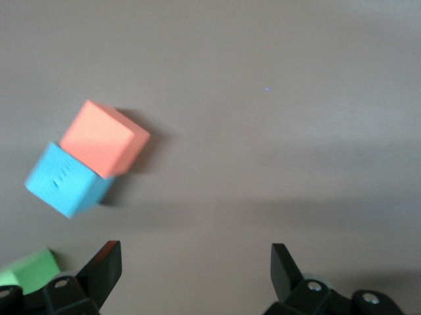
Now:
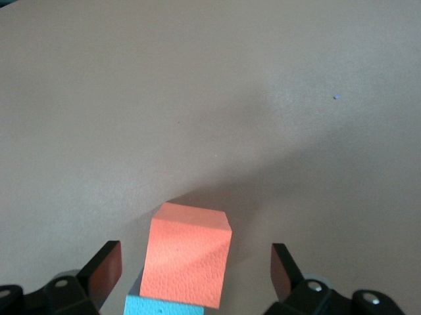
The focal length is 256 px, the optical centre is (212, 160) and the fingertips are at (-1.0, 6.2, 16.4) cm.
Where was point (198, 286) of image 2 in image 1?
[99, 160]
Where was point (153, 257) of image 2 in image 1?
[79, 127]
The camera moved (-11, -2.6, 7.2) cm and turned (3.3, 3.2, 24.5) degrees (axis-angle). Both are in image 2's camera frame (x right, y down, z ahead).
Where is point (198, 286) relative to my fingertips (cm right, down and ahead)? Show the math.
Match in image 1: (99, 160)
Lens distortion: small
Corrected for the turn = (99, 160) rotated by (-3.3, -3.2, -24.5) degrees = (95, 226)
Shift in x = 95 − 198 = -103 px
Pixels from centre = 95 − 212 = -117 px
Depth = (focal length × move right − pixels from centre × move ahead) ÷ shift = (256 × (-11) − (-117) × 7.2) ÷ (-103) = (-2816 − (-842.4)) ÷ (-103) = -1973.6 ÷ (-103) = 19.2 cm
Right of the camera ≈ -1.1 cm
Down from the camera ≈ 9.6 cm
Offset = (right, down, depth) − fingertips = (-1.1, 9.6, 19.2) − (-1.0, 6.2, 16.4) = (-0.1, 3.4, 2.8) cm
Between the fingers? no
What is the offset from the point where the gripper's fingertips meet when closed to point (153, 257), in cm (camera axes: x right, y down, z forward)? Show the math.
Match in image 1: (79, 127)
Lens distortion: small
Corrected for the turn = (79, 127) rotated by (-3.3, -3.2, -24.5) degrees = (62, 204)
Shift in x = 62 − 153 = -91 px
Pixels from centre = 62 − 212 = -150 px
Depth = (focal length × move right − pixels from centre × move ahead) ÷ shift = (256 × (-11) − (-150) × 7.2) ÷ (-91) = (-2816 − (-1080)) ÷ (-91) = -1736 ÷ (-91) = 19.1 cm
Right of the camera = (x − centre x) × depth ÷ focal length = (153 − 212) × 19.1 ÷ 256 = -4.4 cm
Down from the camera = (y − centre y) × depth ÷ focal length = (257 − 160) × 19.1 ÷ 256 = 7.2 cm
Offset = (right, down, depth) − fingertips = (-4.4, 7.2, 19.1) − (-1.0, 6.2, 16.4) = (-3.4, 1.0, 2.7) cm
Between the fingers? no
